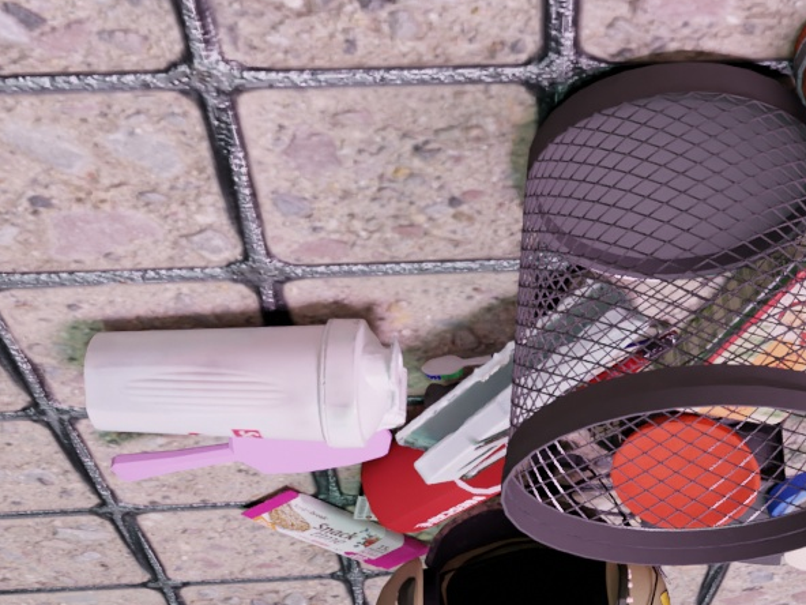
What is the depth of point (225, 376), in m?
0.860
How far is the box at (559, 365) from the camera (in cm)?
92.0
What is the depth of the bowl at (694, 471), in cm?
103.2
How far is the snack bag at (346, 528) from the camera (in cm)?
122.4
